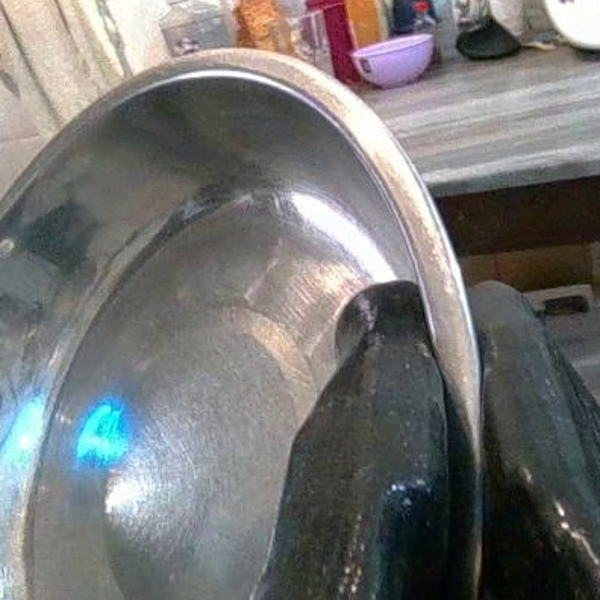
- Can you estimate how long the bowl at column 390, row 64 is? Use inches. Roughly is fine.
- Based on the photo, the length of the bowl at column 390, row 64 is estimated at 5 inches.
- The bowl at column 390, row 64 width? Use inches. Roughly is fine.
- The bowl at column 390, row 64 is approximately 3 inches in width.
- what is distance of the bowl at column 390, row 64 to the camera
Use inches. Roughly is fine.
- The depth of the bowl at column 390, row 64 is 37 inches.
